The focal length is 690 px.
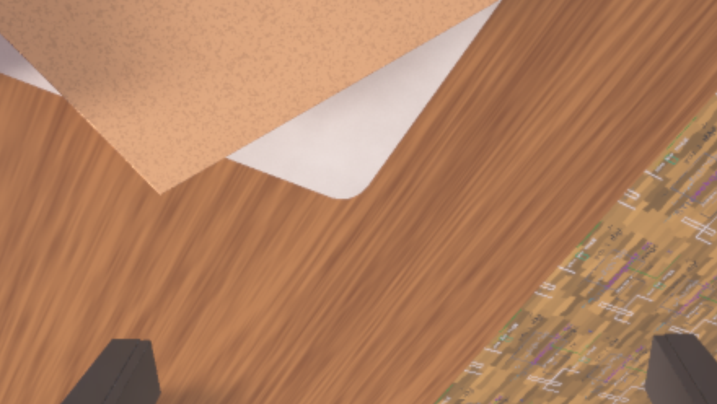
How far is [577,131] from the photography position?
0.381 meters

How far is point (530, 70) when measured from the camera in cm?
35.0

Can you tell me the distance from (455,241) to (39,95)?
0.768 ft

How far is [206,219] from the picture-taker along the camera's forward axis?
364mm

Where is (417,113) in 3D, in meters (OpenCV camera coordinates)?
(0.030, -0.045, 0.351)

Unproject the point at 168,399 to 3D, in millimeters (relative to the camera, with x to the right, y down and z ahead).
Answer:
(-121, 127, 445)

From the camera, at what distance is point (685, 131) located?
1671 mm

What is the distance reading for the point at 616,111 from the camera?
379 millimetres

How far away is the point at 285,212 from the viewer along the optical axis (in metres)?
0.373

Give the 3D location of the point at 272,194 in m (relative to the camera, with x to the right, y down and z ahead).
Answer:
(-0.044, -0.004, 0.364)

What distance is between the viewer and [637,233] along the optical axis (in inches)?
73.54

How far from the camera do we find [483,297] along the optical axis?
45.1 cm

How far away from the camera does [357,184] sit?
1.218 ft
